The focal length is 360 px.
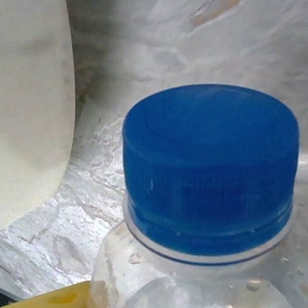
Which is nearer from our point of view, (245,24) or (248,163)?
(248,163)

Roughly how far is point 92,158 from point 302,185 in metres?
0.10

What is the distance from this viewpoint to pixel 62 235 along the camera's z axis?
223 millimetres

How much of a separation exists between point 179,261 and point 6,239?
0.828 feet

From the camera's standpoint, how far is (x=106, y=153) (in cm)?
16.1

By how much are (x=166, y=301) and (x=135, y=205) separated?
18 millimetres

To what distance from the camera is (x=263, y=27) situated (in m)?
0.09

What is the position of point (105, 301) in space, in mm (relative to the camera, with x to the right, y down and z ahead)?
(-9, 29, 71)

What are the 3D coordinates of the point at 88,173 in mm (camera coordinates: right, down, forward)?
(-31, 9, 177)

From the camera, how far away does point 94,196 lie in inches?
7.16

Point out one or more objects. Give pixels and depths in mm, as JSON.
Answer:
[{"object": "blue-capped bottle", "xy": [208, 170], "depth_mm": 54}]

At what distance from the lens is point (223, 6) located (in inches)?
3.90

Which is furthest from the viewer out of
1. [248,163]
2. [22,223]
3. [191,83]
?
[22,223]

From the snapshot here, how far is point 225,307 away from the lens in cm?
6.1

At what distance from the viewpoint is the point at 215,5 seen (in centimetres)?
10.0

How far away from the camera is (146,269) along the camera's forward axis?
6.6 cm

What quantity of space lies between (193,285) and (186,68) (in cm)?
7.4

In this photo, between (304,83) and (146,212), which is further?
(304,83)
